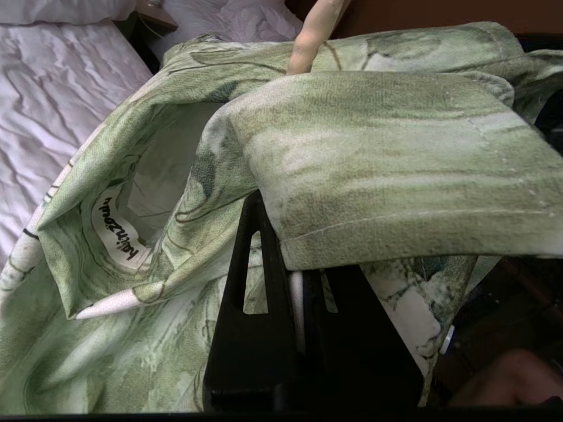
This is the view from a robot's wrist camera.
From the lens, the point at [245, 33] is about 63.2 inches away.
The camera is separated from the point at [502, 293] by 50.2 inches.
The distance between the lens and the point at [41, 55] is 28.7 inches.
